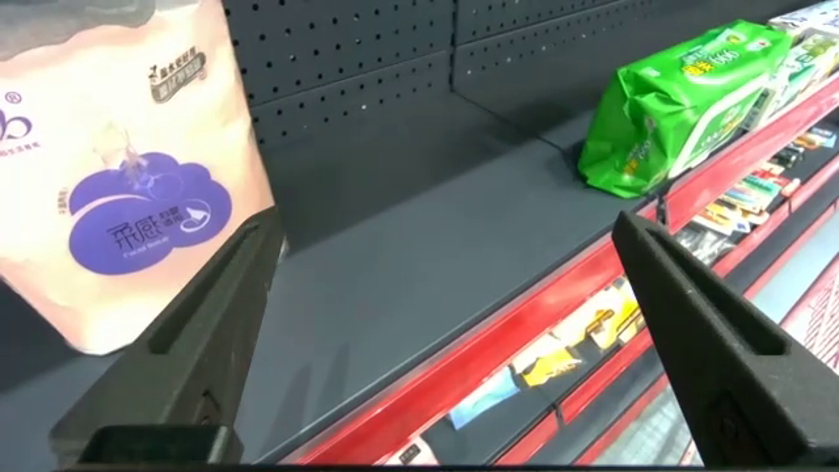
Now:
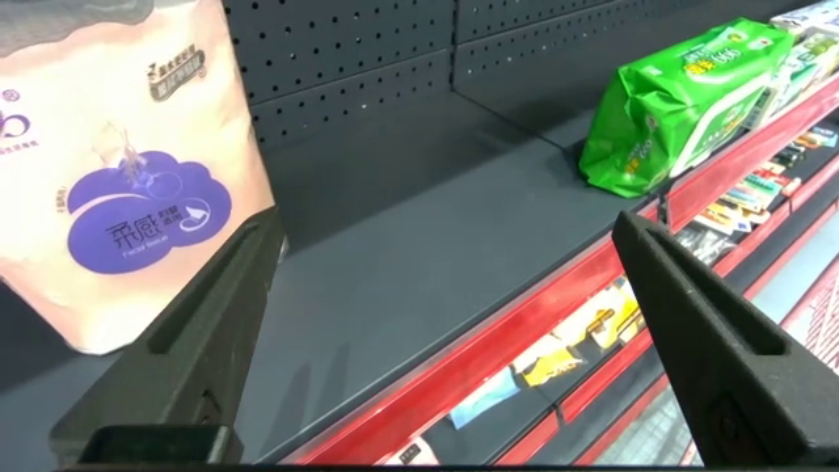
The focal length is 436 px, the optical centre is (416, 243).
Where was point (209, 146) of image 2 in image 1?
[209, 147]
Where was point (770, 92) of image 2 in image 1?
[768, 93]
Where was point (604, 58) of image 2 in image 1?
[604, 59]
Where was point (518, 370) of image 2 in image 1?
[518, 370]
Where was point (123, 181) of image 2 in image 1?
[125, 182]
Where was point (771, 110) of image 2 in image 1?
[769, 111]
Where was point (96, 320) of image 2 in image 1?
[97, 320]
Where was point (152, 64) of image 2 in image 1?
[153, 67]
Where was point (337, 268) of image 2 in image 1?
[337, 268]
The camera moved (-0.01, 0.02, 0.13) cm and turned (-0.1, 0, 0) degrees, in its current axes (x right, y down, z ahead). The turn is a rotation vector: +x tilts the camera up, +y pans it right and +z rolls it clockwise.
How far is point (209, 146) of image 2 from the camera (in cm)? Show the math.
Match in image 1: (209, 147)
Lens distortion: small
With the camera's turn undone = (209, 147) rotated by (0.1, 0, 0) degrees = (209, 146)
Shift in x = 209 - 209 = 0 px, too small to triangulate
Estimated depth ≈ 25.9 cm
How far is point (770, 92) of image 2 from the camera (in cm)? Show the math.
Match in image 1: (768, 93)
Lens distortion: small
With the camera's turn undone = (768, 93) rotated by (0.1, 0, 0) degrees = (768, 92)
Shift in x = 768 - 770 = -2 px, too small to triangulate
Estimated depth ≈ 45.9 cm
